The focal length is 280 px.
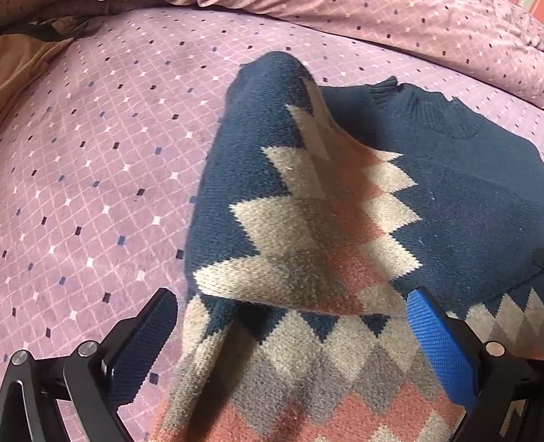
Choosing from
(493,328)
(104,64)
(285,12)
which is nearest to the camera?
(493,328)

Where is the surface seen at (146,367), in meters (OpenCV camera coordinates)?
(-0.044, 0.050, 0.081)

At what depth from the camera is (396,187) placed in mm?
235

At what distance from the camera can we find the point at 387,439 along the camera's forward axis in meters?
0.141

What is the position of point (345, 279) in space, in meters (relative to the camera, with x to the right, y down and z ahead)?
(0.045, 0.036, 0.168)

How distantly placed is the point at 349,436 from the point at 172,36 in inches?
20.39

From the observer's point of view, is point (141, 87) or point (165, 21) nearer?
point (141, 87)

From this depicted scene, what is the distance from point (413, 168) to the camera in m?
0.246

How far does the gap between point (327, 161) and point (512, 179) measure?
262 millimetres

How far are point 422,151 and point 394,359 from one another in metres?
0.207

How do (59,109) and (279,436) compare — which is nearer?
(279,436)

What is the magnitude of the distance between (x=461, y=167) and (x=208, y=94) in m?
0.298

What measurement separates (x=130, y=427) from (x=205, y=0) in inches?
22.40

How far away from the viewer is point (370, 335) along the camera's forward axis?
182 mm

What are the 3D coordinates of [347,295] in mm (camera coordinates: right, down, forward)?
(46, 46, 165)

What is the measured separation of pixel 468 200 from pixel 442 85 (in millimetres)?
243

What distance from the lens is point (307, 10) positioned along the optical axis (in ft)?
1.164

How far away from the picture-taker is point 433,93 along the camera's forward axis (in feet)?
1.017

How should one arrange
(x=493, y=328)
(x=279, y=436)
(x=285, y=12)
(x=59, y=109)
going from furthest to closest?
(x=285, y=12), (x=59, y=109), (x=493, y=328), (x=279, y=436)

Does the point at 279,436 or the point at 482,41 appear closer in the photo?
the point at 279,436

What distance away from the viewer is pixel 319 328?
0.181 metres

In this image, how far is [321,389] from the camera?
162 mm

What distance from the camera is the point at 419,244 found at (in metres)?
0.207
